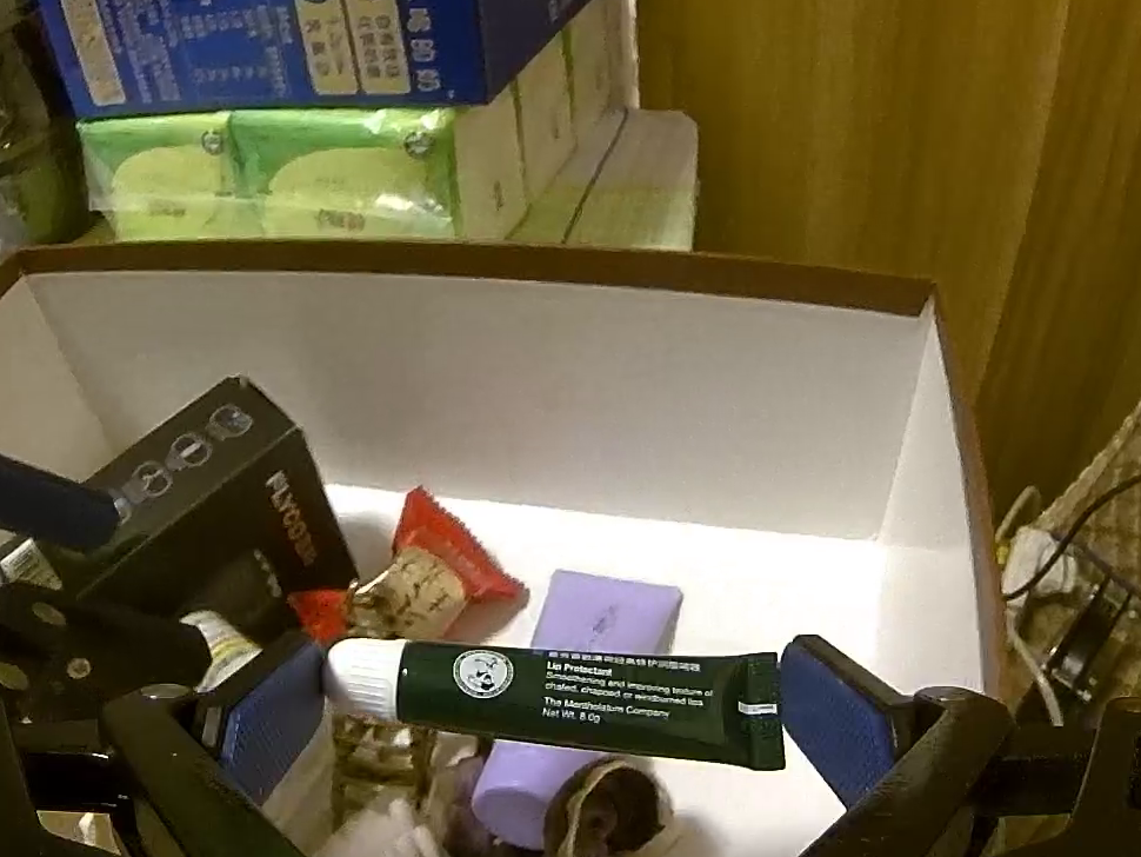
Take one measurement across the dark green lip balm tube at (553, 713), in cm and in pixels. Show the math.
True span ~ 1.6 cm
Edges: (552, 748), (556, 650)
Span in the image = sqrt((556 - 552)**2 + (748 - 650)**2) = 98 px
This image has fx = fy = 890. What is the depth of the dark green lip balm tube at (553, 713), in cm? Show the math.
Distance = focal length * true span / span in the image = 890 * 1.6 / 98 = 14.5 cm
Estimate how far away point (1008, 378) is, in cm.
70.8
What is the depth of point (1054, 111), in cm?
53.5
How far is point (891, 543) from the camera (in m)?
0.282
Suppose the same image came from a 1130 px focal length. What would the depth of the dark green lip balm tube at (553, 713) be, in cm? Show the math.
Distance = focal length * true span / span in the image = 1130 * 1.6 / 98 = 18.4 cm
